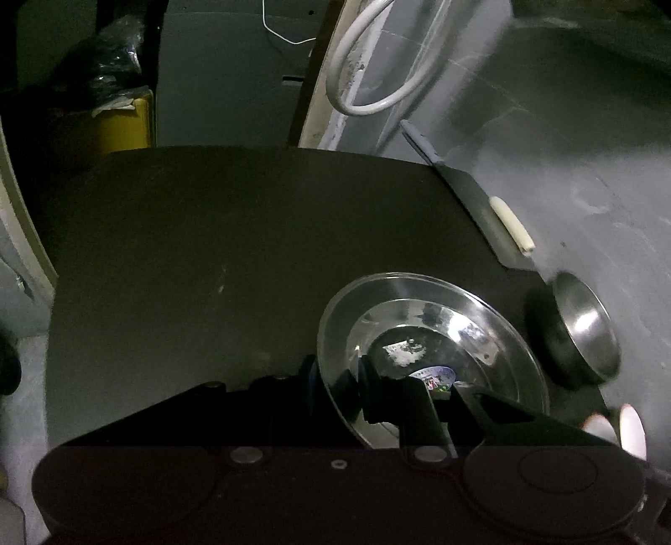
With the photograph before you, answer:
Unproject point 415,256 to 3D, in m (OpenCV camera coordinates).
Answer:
(0.067, -0.028, 0.271)

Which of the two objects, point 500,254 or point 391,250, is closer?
point 391,250

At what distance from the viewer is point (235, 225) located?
0.227 meters

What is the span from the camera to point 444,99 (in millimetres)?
437

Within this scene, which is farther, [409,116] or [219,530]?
[409,116]

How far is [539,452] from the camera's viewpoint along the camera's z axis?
0.052m

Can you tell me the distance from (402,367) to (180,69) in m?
0.912

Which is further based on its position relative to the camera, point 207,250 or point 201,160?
point 201,160

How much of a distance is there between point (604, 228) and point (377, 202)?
0.262 meters

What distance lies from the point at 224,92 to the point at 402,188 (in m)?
0.730

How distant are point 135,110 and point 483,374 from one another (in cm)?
148.7

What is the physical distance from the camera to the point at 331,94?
0.396m

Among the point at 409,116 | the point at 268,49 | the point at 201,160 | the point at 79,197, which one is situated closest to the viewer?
the point at 79,197

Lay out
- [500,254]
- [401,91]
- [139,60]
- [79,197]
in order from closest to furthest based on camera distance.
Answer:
[79,197] < [500,254] < [401,91] < [139,60]

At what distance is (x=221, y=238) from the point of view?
0.709 ft

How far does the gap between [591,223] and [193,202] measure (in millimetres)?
406

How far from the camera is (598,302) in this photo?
10.05 inches

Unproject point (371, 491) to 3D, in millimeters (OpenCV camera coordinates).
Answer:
(6, 37, 49)

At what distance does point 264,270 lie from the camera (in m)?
0.212

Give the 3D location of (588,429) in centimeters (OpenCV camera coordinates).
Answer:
(19.9, 11.3, 17.2)

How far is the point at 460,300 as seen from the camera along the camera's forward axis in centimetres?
21.3

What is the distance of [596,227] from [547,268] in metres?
0.088

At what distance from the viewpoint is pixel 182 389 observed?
0.150 meters
